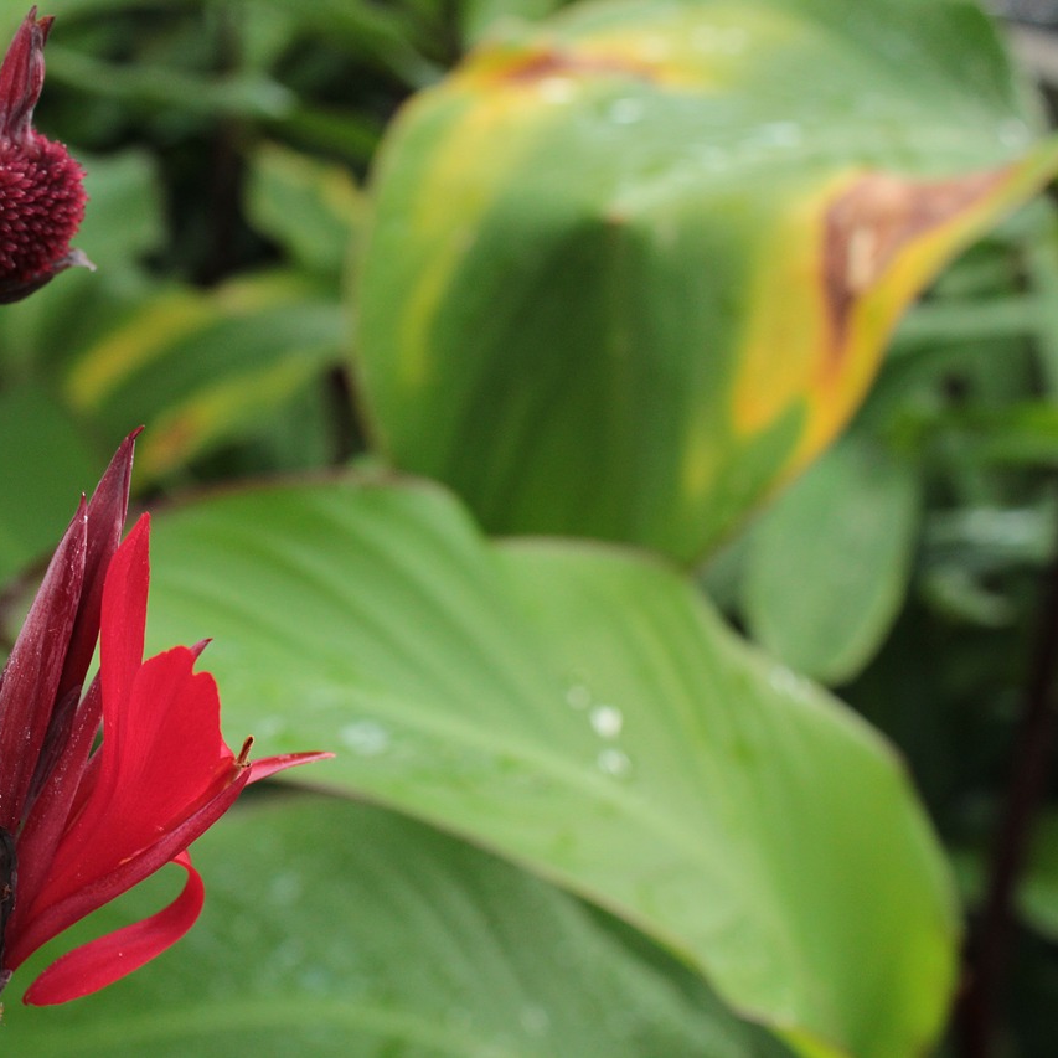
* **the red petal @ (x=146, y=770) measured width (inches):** 0.5
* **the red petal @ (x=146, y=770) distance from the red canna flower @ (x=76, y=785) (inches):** 0.3
